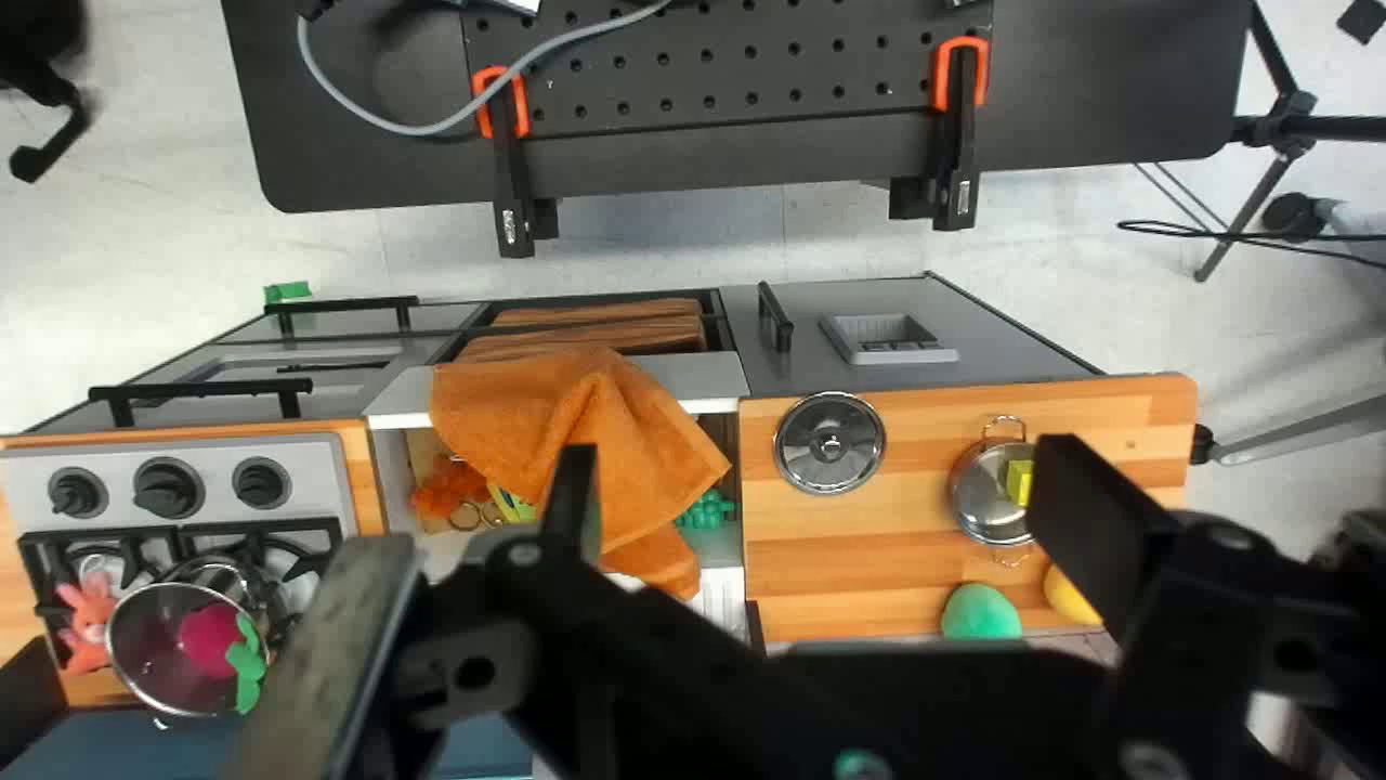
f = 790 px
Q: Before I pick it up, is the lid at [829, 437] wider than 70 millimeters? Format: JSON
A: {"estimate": true}
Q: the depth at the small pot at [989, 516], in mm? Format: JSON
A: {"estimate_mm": 753}
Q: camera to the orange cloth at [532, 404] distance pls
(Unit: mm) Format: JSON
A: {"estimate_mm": 704}
